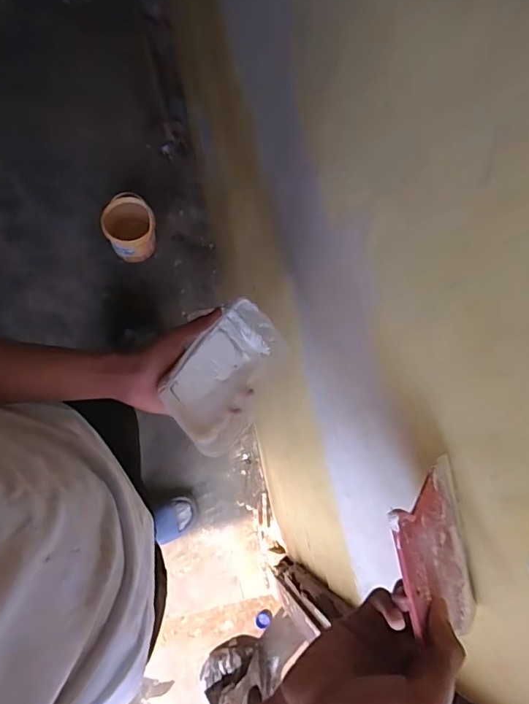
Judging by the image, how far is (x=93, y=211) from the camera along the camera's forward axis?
1467 millimetres

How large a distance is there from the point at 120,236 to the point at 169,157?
0.38 metres

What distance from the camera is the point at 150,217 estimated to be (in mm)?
1422

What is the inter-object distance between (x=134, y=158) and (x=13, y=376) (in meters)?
1.39

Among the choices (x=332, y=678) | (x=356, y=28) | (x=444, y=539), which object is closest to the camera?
(x=332, y=678)

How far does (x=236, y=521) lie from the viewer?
1373 millimetres

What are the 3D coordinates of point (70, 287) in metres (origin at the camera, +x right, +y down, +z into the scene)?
(-0.616, -0.206, 1.486)

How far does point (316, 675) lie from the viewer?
0.31 m

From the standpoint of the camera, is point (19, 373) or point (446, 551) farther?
point (19, 373)

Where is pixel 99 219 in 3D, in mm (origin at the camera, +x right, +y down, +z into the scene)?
(-512, -410, 1452)

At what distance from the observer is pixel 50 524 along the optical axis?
1.133 feet

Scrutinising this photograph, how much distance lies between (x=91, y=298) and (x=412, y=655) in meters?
1.41

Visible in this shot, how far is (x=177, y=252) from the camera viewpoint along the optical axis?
1.56m

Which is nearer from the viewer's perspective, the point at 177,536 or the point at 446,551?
the point at 446,551

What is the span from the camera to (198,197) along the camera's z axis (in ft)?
5.18

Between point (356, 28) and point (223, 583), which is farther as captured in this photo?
point (223, 583)

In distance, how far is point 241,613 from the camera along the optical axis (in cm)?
132.7

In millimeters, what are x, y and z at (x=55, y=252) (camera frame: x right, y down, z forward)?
(-665, -317, 1485)

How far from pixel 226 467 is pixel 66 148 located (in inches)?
45.41

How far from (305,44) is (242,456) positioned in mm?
1024

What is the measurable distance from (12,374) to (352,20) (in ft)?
2.39

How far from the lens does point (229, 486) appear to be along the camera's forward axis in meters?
1.39

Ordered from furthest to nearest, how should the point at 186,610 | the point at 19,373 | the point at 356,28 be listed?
the point at 186,610, the point at 356,28, the point at 19,373
